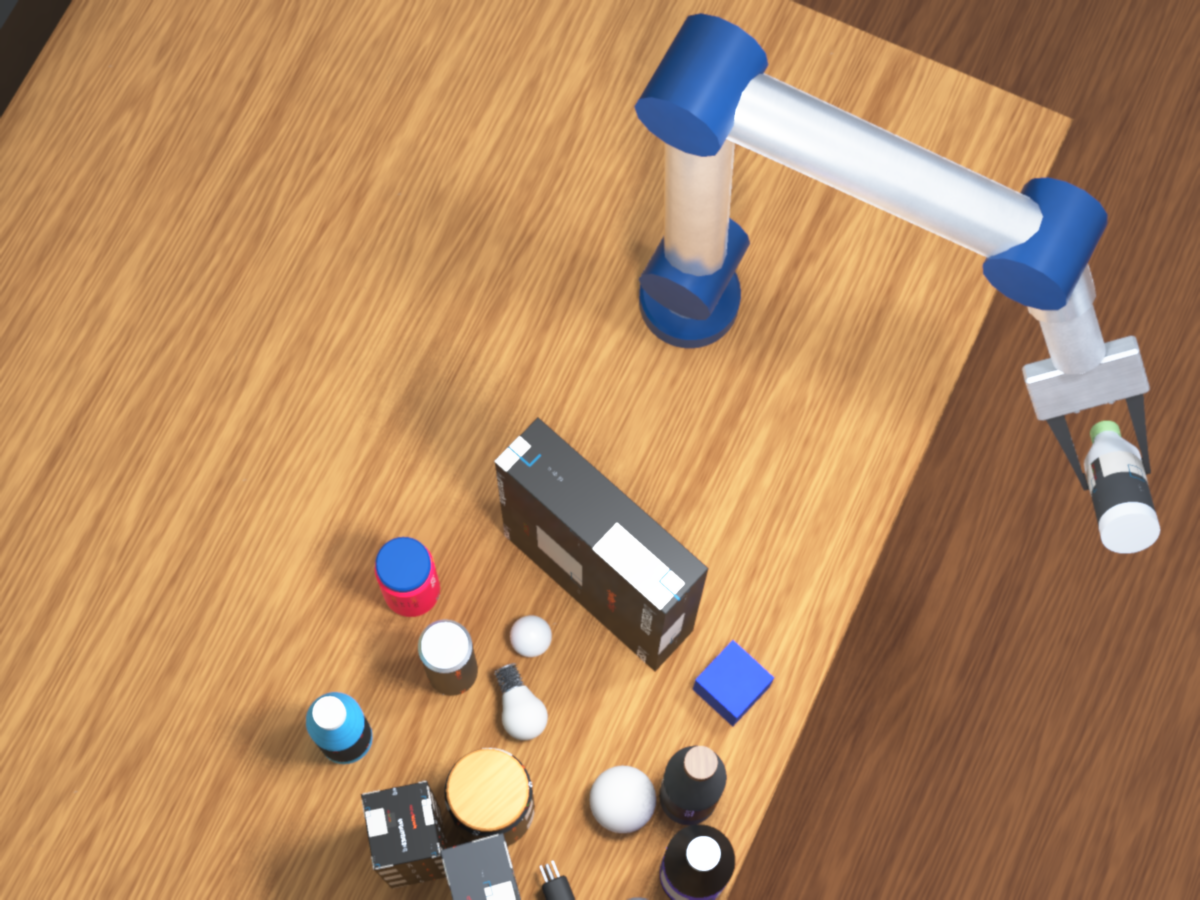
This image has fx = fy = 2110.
From the camera, how far is the bottle @ [692, 785]?
Answer:
About 1.97 m from the camera.
Please report the distance between the lens and the jar @ [490, 796].
Answer:
2.01 m, roughly.
depth from camera for the box @ [598, 544]
Answer:
1.94 m from the camera.
What's the as-the-crow-flies distance from the plug @ [556, 886] to the box @ [598, 544]?
Answer:
It's about 0.38 m.
